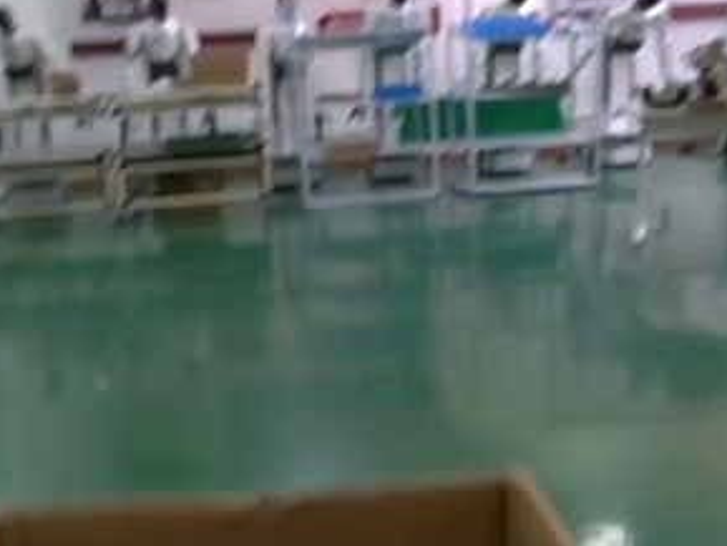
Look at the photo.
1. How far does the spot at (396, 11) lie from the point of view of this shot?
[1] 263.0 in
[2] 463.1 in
1
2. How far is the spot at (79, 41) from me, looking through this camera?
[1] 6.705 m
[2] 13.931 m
1
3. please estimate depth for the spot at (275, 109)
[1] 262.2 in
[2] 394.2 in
1
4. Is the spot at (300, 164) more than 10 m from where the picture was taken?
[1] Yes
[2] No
2
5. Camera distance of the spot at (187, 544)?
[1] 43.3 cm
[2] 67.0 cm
1
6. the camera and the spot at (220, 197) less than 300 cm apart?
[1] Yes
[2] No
2
